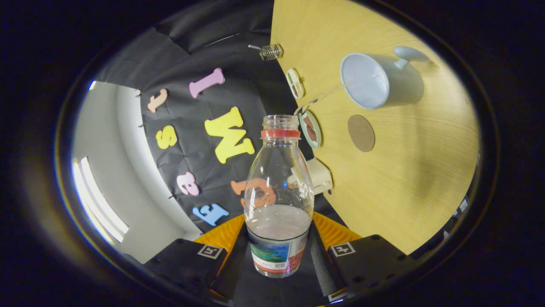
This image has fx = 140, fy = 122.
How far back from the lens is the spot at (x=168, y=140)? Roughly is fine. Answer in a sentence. That's 0.95 m.
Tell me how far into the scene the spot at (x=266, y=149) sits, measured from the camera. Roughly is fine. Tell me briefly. 0.10 m or so.
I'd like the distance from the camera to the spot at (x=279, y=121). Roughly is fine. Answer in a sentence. I'd say 0.10 m.
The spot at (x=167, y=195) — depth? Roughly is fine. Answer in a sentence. The spot at (x=167, y=195) sits about 1.26 m away.
